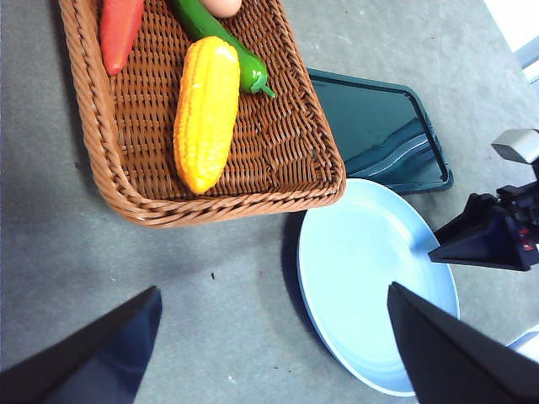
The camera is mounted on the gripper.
distance from camera to the green pepper? Say it as you would aloud.
Answer: Fourteen inches.
narrower than 2.7 inches, the corn?
Answer: Yes.
Which is farther out, the brown wicker basket or the corn?
Answer: The brown wicker basket.
what is distance between the corn seen at <206, 113> and the carrot seen at <120, 14>
Say it as you would aloud.
Answer: Four inches.
